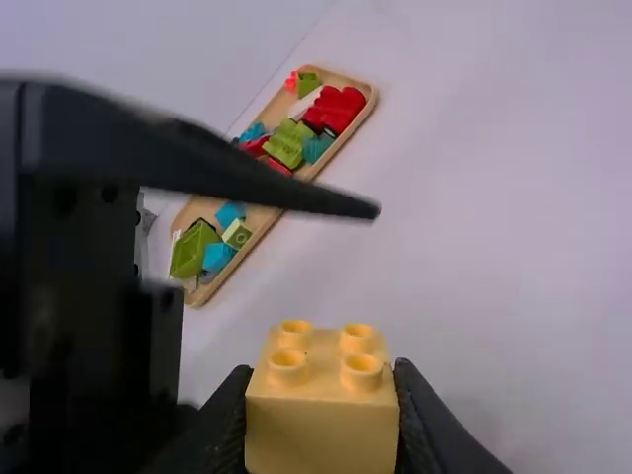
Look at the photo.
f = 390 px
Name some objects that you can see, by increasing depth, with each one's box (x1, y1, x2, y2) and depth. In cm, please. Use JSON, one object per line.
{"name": "red toy block", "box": [301, 86, 366, 134], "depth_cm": 47.7}
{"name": "blue toy block", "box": [302, 133, 334, 164], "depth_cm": 47.8}
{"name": "blue toy block", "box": [202, 242, 237, 275], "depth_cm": 48.5}
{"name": "green toy block", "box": [222, 219, 252, 250], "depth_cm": 48.7}
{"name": "green toy block", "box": [269, 132, 302, 149], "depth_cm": 51.6}
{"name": "green toy block", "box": [170, 220, 221, 279], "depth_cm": 52.9}
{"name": "green toy block", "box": [296, 72, 321, 99], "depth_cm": 58.9}
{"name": "red toy block", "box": [284, 70, 297, 93], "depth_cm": 63.3}

